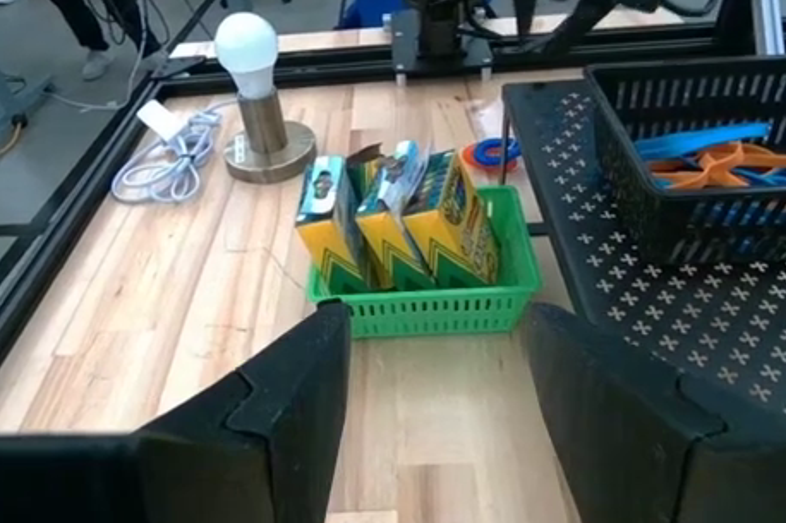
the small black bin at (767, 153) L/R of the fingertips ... right
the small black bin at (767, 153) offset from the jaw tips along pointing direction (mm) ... 181
